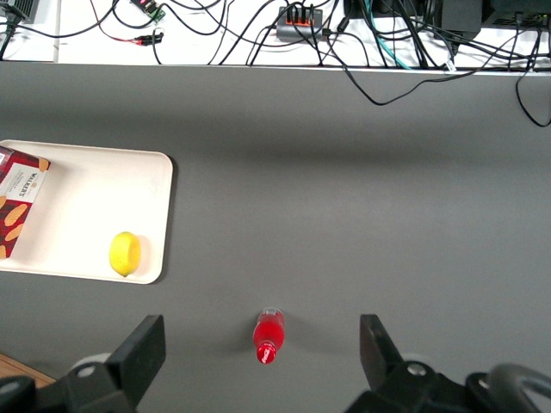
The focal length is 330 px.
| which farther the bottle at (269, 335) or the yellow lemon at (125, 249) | the yellow lemon |
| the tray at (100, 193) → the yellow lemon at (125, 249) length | 0.15 meters |
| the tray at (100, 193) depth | 0.68 meters |
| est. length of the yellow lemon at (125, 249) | 0.08 meters |
